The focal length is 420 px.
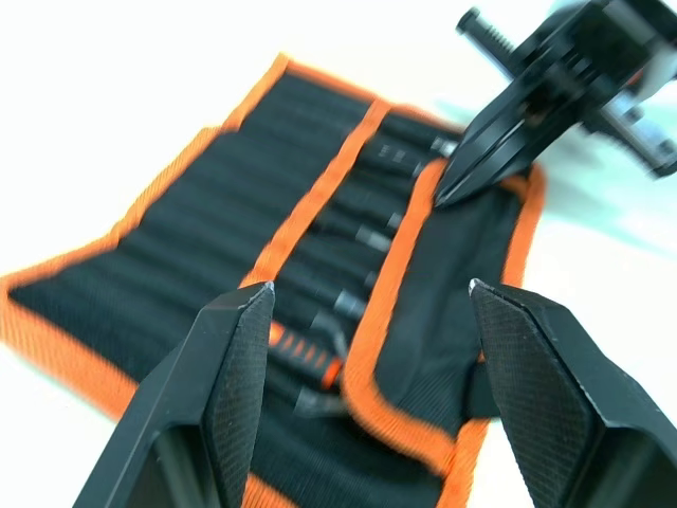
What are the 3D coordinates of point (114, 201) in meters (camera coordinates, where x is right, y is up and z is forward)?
(-0.099, 0.023, 0.185)

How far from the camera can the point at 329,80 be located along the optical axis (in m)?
0.25

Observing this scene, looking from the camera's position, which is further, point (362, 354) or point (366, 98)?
point (366, 98)

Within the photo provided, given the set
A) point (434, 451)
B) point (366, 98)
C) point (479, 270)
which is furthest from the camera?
point (366, 98)

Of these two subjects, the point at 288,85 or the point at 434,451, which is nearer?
the point at 434,451

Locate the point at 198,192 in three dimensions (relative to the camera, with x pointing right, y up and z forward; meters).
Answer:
(-0.064, 0.028, 0.194)

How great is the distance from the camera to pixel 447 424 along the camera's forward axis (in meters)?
0.14

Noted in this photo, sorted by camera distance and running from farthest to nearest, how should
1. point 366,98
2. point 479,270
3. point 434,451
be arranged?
1. point 366,98
2. point 479,270
3. point 434,451

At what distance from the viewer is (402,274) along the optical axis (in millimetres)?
175

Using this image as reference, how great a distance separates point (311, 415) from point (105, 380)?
6.9 cm

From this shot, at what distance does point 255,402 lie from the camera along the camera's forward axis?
0.08 metres

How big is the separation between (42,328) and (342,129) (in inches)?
6.45

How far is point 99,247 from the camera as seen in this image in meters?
0.17

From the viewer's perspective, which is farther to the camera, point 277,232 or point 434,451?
point 277,232

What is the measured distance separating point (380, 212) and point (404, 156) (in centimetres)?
4.1

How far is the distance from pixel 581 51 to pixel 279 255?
0.509 feet

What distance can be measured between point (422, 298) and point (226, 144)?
126 millimetres

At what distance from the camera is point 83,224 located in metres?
0.17

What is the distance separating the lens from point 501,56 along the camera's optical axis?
19.9 cm

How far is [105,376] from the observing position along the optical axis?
5.38 inches

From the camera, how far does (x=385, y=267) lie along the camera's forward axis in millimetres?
178

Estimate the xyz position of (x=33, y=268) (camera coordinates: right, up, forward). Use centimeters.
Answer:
(-11.6, -0.6, 15.8)

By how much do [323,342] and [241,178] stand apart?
0.09 m
